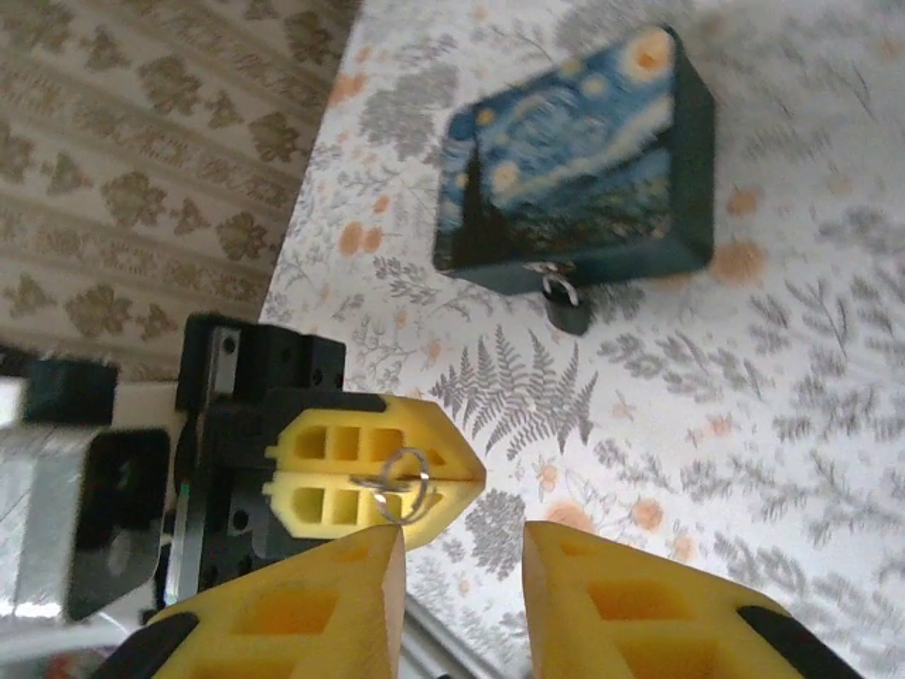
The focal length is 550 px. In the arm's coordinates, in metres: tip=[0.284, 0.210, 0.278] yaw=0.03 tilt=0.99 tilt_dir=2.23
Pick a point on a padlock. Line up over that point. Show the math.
Padlock: pixel (563, 302)
Going straight down, the gripper lands at: (804, 516)
Error right in the image ≈ -0.112 m
Error up in the image ≈ 0.140 m
Image right, in the arm's axes = (cos(yaw), sin(yaw)) = (cos(0.03), sin(0.03)) = (1.000, 0.030)
Image up, in the arm's axes = (-sin(yaw), cos(yaw)) = (-0.030, 1.000)
Move = error right × image right + error up × image up = -0.112 × (1.000, 0.030) + 0.140 × (-0.030, 1.000) = (-0.116, 0.137) m
Target = tip + move = (0.284, 0.210) + (-0.116, 0.137) = (0.168, 0.347) m
Length of the move = √((-0.116)² + 0.137²) = 0.180 m
Lined up before the move (within 0.02 m)? 0.180 ≥ 0.02, so no
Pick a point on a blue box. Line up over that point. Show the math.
Blue box: pixel (573, 163)
Going straight down, the gripper lands at: (804, 516)
Error right in the image ≈ -0.069 m
Error up in the image ≈ 0.205 m
Image right, in the arm's axes = (cos(yaw), sin(yaw)) = (cos(0.03), sin(0.03)) = (1.000, 0.030)
Image up, in the arm's axes = (-sin(yaw), cos(yaw)) = (-0.030, 1.000)
Move = error right × image right + error up × image up = -0.069 × (1.000, 0.030) + 0.205 × (-0.030, 1.000) = (-0.075, 0.203) m
Target = tip + move = (0.284, 0.210) + (-0.075, 0.203) = (0.209, 0.413) m
Length of the move = √((-0.075)² + 0.203²) = 0.216 m
Lined up before the move (within 0.02 m)? 0.216 ≥ 0.02, so no
